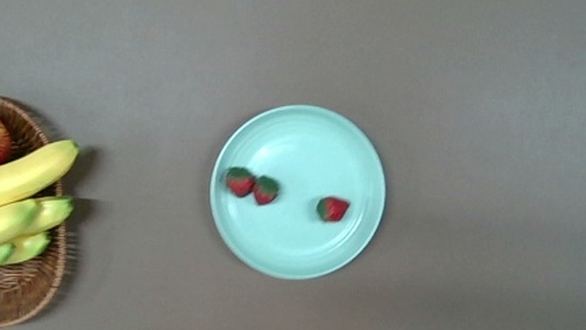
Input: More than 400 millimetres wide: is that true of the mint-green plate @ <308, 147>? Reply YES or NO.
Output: NO.
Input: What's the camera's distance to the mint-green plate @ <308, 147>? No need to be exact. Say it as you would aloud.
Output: Six hundred twenty-one millimetres.
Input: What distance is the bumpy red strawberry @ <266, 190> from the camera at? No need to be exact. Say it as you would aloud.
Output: Six hundred twelve millimetres.
